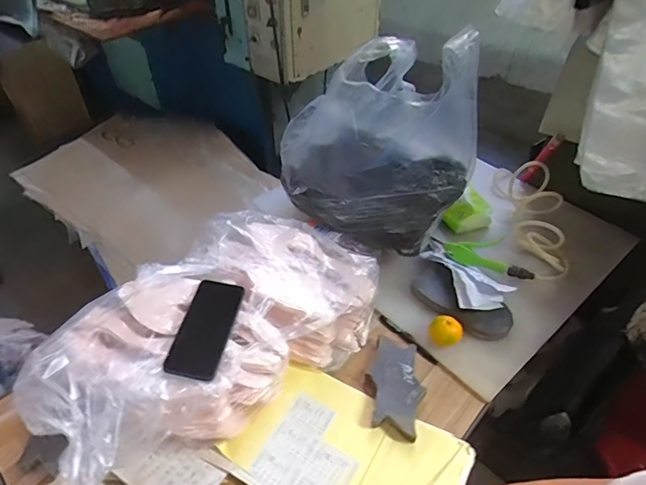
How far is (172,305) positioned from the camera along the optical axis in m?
0.673

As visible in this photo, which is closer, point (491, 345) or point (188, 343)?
point (188, 343)

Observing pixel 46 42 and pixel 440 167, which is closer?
pixel 440 167

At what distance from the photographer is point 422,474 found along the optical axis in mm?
650

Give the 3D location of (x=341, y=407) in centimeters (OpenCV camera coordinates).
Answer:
(2.9, 26.6, 70.4)

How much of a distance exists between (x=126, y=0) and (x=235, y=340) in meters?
1.309

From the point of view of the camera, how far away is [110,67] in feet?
7.203

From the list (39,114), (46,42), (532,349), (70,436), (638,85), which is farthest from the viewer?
(39,114)

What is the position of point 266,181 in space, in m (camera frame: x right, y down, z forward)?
(-0.199, -0.215, 1.549)

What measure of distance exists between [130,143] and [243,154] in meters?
0.423

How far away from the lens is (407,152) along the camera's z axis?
0.904 m

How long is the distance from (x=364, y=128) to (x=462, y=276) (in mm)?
333

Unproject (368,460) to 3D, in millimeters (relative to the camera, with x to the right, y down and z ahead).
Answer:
(67, 325, 653)

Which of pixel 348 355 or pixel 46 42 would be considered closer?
pixel 348 355

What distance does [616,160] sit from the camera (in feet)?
2.401

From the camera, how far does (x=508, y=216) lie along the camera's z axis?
102.3 cm

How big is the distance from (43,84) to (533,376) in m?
2.480

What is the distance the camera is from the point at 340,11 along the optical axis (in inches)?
50.60

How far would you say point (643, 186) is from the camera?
2.353 feet

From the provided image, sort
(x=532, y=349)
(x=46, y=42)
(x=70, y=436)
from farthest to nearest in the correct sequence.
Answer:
(x=46, y=42) → (x=532, y=349) → (x=70, y=436)

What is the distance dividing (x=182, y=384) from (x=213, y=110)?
146.0cm

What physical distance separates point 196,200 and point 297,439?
3.549 ft

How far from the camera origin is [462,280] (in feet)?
2.667
